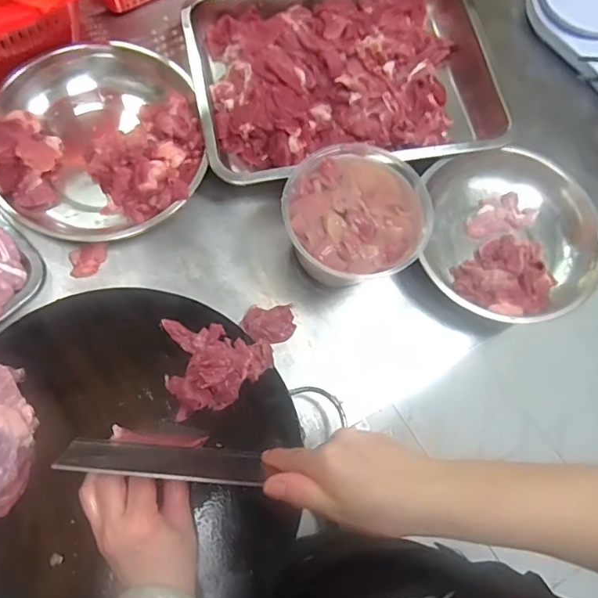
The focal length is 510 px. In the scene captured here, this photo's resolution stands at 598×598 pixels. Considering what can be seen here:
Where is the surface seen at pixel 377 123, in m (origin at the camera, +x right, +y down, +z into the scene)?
(0.081, -0.190, 0.589)

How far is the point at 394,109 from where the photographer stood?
59.7 cm

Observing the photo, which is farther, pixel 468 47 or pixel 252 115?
pixel 468 47

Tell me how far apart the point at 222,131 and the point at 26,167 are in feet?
0.727

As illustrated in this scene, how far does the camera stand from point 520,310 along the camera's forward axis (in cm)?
58.0

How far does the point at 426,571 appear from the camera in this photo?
0.348 m

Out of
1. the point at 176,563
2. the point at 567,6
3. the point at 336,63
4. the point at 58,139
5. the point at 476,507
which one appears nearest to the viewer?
the point at 476,507

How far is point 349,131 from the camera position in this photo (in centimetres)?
59.9

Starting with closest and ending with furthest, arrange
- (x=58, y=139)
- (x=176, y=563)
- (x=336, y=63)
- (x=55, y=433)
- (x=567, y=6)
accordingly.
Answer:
(x=176, y=563)
(x=55, y=433)
(x=58, y=139)
(x=336, y=63)
(x=567, y=6)

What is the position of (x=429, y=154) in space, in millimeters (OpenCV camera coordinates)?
(138, -156, 597)

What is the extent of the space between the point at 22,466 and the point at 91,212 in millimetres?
283

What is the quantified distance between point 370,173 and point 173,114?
8.97 inches

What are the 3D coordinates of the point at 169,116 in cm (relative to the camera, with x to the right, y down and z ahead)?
(-14.6, -20.2, 56.8)

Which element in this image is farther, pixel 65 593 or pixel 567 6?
pixel 567 6

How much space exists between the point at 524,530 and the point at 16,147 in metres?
0.570

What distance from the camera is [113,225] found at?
55.2 centimetres

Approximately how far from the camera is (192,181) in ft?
1.777

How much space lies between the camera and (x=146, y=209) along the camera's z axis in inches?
21.93

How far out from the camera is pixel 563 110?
70.1 cm

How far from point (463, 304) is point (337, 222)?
6.22 inches

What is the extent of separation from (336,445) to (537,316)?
314 millimetres

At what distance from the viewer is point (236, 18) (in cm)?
63.8

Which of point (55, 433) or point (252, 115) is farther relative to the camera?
point (252, 115)
